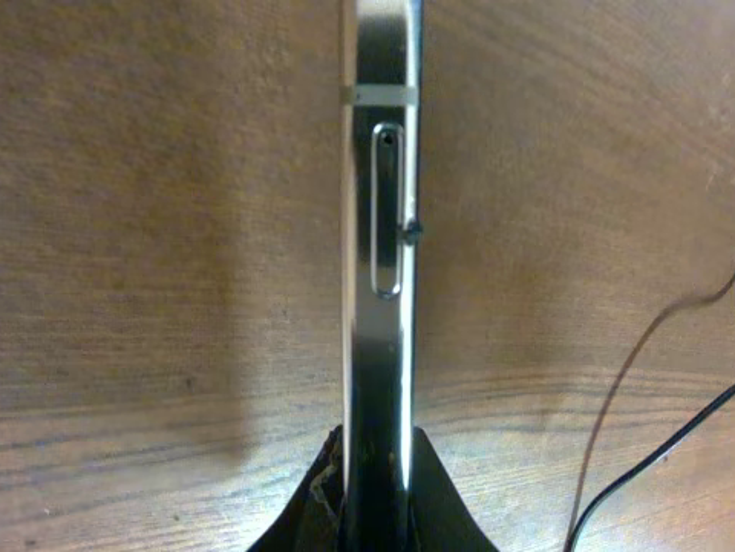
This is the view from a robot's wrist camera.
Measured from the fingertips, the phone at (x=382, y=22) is 74 mm away.
